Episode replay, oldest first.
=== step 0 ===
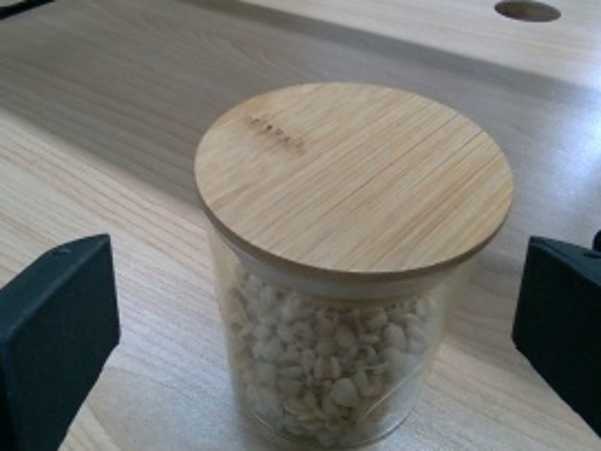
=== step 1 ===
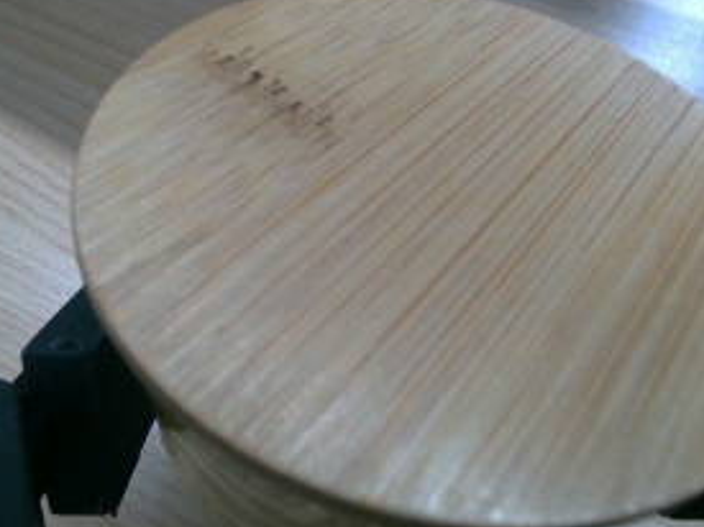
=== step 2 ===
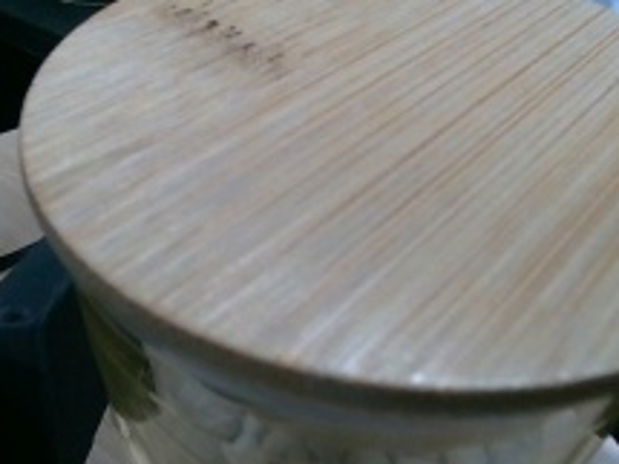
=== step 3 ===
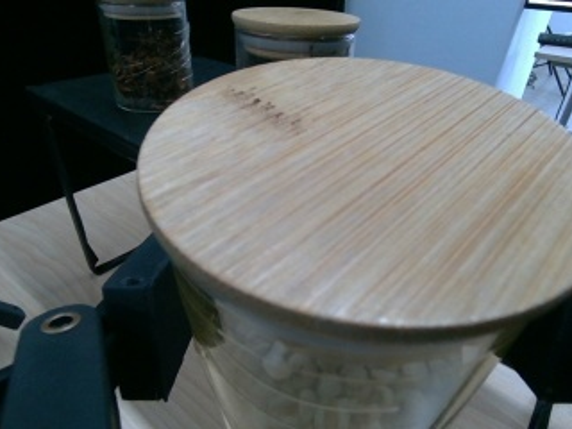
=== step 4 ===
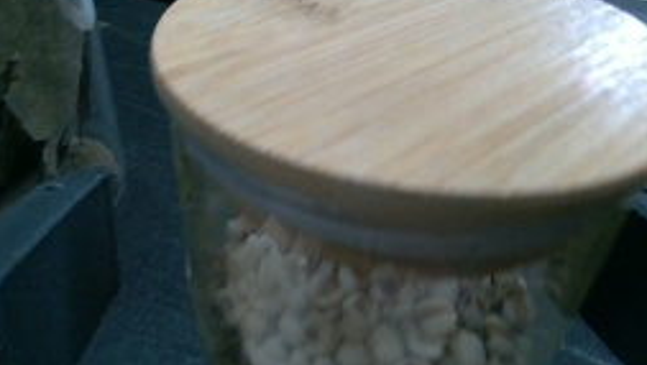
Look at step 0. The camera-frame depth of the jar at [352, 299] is 3.5 in.
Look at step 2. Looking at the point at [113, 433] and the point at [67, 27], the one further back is the point at [113, 433].
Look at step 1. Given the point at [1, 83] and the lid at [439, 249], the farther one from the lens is the point at [1, 83].
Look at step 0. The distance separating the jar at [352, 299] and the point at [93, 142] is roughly 8.3 in.
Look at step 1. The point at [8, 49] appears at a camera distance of 7.5 in.
